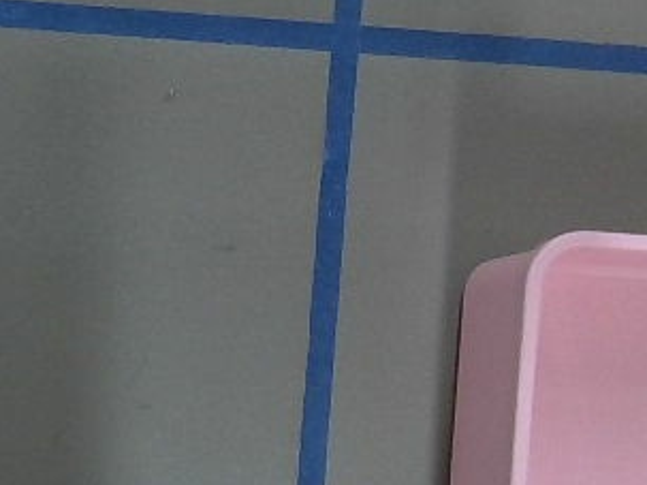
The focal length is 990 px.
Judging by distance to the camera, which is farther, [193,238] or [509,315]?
[193,238]

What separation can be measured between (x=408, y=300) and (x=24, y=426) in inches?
5.82

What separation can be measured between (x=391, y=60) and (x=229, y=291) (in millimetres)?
103

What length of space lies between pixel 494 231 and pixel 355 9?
0.095 m

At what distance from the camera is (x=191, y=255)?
0.357 metres

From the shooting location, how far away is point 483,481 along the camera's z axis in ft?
0.997

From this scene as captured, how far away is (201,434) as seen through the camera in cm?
35.8

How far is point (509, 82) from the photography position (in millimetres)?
368

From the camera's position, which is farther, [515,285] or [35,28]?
[35,28]

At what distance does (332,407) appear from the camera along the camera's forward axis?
362 mm

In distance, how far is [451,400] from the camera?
14.45 inches

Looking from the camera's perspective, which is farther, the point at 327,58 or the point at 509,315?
the point at 327,58

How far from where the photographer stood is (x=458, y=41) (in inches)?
14.42

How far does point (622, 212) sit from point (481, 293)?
0.076 m

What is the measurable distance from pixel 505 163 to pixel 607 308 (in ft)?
0.212

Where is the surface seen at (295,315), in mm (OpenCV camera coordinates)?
(-10, 27, 361)

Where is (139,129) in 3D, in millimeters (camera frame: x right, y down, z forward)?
(-67, -41, 355)

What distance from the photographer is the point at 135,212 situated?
1.164 ft

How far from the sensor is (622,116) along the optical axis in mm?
372

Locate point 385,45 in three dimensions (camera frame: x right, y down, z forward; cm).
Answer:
(2.2, -7.1, 36.4)

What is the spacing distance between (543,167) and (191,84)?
13.2 centimetres
